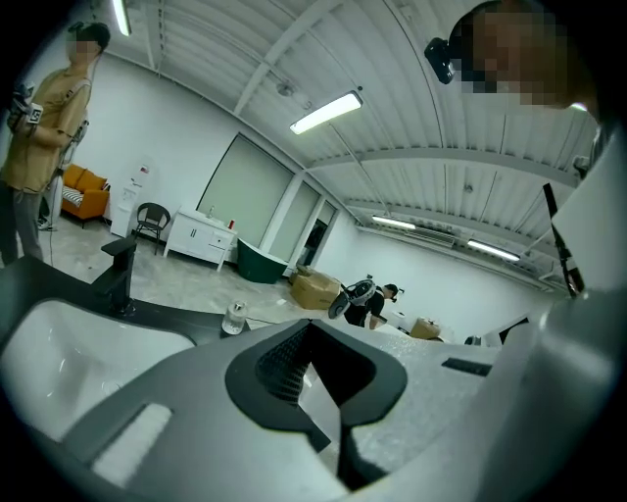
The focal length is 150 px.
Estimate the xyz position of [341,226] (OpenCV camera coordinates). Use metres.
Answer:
(0.993, -0.737, 4.955)

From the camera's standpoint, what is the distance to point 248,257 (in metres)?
2.628

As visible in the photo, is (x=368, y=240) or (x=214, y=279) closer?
(x=214, y=279)

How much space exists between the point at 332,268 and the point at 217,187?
428.0 centimetres

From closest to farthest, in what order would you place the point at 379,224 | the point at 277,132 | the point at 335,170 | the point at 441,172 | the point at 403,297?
the point at 441,172 → the point at 277,132 → the point at 335,170 → the point at 403,297 → the point at 379,224

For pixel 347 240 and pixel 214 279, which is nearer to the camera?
pixel 214 279

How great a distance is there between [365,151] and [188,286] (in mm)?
3320

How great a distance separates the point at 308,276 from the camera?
352.6 cm

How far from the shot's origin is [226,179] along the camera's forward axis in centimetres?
255.7

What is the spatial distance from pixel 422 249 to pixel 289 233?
13.508 feet

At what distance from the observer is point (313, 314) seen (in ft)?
8.654

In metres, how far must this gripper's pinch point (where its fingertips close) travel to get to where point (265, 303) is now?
2.383

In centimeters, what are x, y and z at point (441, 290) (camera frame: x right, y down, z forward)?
(370.0, 121.3, 336.4)

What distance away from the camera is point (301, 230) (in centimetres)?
418.9

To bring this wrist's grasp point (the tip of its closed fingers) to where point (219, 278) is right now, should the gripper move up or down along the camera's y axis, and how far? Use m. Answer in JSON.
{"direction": "down", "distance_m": 0.453}

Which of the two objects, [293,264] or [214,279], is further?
[293,264]

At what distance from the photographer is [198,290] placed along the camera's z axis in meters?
1.584

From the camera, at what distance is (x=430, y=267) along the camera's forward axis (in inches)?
147.22

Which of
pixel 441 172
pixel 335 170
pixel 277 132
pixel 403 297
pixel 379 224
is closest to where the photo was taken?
pixel 441 172

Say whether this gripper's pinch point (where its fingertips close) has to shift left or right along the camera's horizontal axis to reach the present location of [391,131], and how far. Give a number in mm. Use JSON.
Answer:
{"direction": "right", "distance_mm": 1049}

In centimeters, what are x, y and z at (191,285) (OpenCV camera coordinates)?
(-157.3, 48.7, 158.3)

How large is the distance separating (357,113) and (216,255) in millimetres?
3052

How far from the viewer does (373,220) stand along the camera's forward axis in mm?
4985

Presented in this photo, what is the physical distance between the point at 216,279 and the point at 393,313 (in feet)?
13.686

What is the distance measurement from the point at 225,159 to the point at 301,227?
252.0cm

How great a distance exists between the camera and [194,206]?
227.9 cm

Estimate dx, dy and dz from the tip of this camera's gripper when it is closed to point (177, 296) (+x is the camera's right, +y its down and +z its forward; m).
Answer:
(-1.491, 0.478, 1.145)
